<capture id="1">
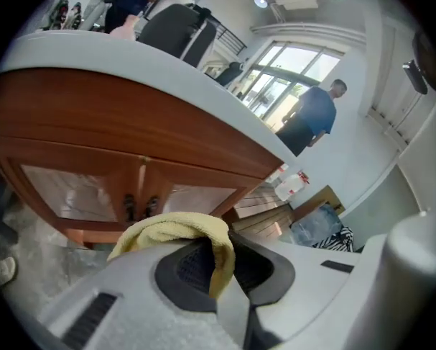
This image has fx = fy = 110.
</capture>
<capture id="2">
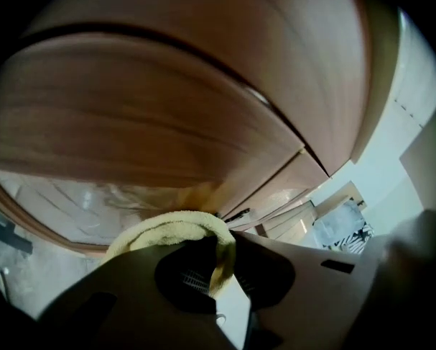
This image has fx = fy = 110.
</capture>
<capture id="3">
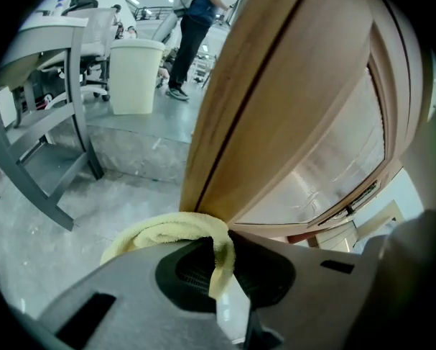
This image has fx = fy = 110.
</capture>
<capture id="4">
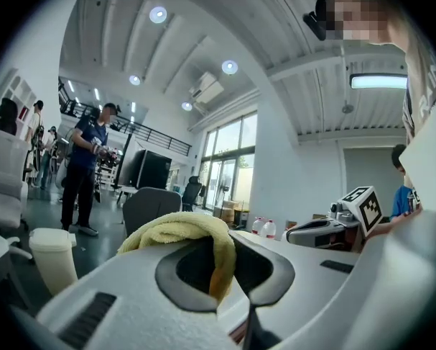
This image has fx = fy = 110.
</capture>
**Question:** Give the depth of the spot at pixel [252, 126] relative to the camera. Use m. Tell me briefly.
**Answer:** The spot at pixel [252, 126] sits 3.972 meters from the camera.

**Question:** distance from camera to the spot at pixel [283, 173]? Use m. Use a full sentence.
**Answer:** The range from the camera to the spot at pixel [283, 173] is 2.555 meters.

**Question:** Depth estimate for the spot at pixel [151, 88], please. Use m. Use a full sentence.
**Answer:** Judging by eye, the spot at pixel [151, 88] is 4.050 meters from the camera.

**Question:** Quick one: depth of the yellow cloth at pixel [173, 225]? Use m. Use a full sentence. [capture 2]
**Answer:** Relative to the camera, the yellow cloth at pixel [173, 225] sits at a depth of 0.079 meters.

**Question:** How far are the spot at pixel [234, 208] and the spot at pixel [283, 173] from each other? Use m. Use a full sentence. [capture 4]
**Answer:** A string stretched from the spot at pixel [234, 208] to the spot at pixel [283, 173] would measure 1.713 meters.

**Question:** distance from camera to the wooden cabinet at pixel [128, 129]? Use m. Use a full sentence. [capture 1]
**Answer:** The wooden cabinet at pixel [128, 129] is at a depth of 0.079 meters.

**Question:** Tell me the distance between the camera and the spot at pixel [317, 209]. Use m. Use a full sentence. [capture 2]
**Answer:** The estimated depth of the spot at pixel [317, 209] from the camera is 1.659 meters.

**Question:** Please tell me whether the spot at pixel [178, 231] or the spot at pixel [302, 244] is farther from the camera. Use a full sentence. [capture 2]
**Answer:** Between the spot at pixel [178, 231] and the spot at pixel [302, 244], the one lying at greater depth is the spot at pixel [302, 244].

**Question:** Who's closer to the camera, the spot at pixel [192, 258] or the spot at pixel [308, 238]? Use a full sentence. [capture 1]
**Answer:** When the spot at pixel [192, 258] and the spot at pixel [308, 238] are compared by distance to the camera, the closer is the spot at pixel [192, 258].

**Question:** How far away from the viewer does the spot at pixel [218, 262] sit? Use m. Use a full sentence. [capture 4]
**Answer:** In camera coordinates, the spot at pixel [218, 262] has a depth of 0.084 meters.

